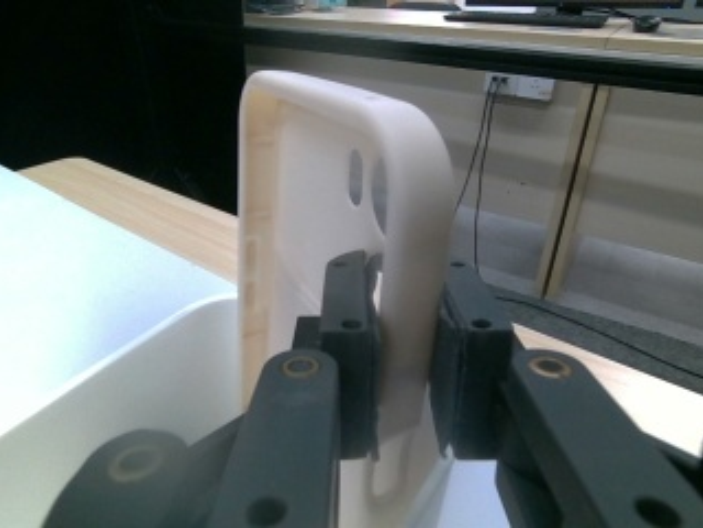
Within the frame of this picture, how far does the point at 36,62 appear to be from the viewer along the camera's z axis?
127.4 cm

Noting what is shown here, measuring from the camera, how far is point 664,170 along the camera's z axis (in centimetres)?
110.7

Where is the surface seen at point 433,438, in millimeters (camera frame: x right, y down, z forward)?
(16, 33, 91)

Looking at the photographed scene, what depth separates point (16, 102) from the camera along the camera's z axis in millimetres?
1270

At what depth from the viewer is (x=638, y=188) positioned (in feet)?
3.794

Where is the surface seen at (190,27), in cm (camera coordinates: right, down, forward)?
(-43.1, -63.1, 126.7)

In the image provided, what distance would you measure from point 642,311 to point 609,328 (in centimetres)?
11.6

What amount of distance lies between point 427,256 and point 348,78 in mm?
1498

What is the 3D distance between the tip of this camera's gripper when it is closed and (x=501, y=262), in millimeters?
1449

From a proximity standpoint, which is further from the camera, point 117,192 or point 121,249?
point 117,192

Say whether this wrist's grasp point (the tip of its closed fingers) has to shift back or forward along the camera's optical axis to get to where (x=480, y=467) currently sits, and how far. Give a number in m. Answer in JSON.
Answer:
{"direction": "forward", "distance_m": 0.101}

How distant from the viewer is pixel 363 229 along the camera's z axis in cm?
10.2

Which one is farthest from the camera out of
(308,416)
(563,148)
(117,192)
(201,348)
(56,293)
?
(563,148)

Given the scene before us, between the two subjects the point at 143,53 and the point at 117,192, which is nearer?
the point at 117,192

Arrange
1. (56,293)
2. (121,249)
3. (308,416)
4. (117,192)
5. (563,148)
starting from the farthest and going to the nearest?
(563,148)
(117,192)
(121,249)
(56,293)
(308,416)

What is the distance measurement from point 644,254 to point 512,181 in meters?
0.407

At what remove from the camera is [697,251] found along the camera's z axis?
1.145m

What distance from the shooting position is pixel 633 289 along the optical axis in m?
1.356

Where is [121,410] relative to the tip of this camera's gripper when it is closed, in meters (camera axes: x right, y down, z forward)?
(-0.072, 0.034, 0.018)

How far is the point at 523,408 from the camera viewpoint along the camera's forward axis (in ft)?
0.216

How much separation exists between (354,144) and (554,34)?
1218 mm

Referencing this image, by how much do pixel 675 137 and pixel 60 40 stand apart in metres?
1.586

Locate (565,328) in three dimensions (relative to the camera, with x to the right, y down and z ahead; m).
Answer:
(0.612, 0.185, 1.359)

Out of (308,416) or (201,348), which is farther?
(201,348)

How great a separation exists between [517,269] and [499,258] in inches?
2.45

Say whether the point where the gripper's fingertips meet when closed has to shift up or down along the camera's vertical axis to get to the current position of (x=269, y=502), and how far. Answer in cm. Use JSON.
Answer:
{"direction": "down", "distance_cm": 1.7}

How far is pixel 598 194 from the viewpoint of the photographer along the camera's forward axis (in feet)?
3.988
